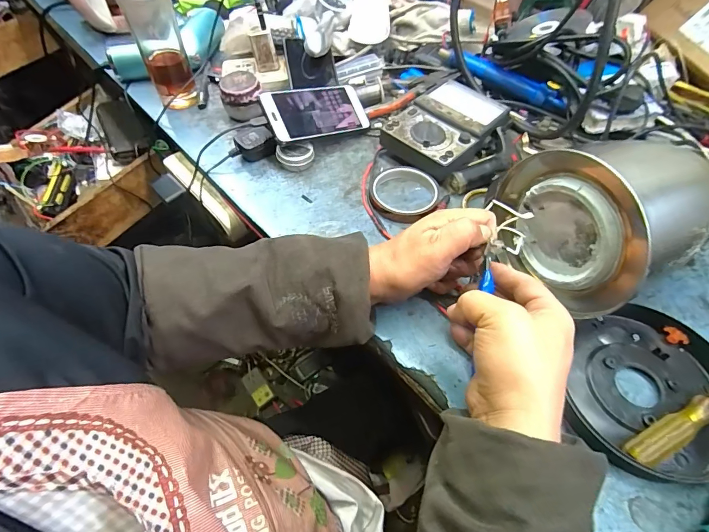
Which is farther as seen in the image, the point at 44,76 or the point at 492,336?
the point at 44,76

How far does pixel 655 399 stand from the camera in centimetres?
34.6

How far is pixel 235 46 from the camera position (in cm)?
64.7

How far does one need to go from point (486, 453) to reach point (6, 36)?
1.51 metres

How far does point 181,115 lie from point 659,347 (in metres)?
0.69

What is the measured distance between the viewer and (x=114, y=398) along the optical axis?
0.24 metres

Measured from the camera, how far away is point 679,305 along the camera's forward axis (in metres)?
0.41

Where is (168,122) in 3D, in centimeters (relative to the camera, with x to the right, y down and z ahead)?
(-28.9, -22.3, 59.2)

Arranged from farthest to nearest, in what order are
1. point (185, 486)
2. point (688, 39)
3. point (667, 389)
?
point (688, 39)
point (667, 389)
point (185, 486)

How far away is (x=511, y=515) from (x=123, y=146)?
2.628 ft

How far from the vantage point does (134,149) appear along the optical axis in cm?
71.1

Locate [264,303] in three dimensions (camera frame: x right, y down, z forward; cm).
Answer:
(-8.1, 3.4, 34.2)

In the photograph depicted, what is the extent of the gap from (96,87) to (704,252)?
45.19 inches

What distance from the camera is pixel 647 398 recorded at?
1.141 feet

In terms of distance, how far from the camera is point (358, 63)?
64.5 cm

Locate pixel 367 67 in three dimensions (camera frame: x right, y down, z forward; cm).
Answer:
(2.2, -33.5, 64.3)

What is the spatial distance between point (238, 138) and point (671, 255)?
494mm

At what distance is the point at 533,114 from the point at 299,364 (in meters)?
0.91

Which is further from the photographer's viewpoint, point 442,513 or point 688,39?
point 688,39

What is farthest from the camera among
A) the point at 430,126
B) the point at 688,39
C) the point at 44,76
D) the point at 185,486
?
the point at 44,76

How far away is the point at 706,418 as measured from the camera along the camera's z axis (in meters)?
0.31

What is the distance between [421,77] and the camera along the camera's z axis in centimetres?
62.9

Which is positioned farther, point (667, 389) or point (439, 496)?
point (667, 389)
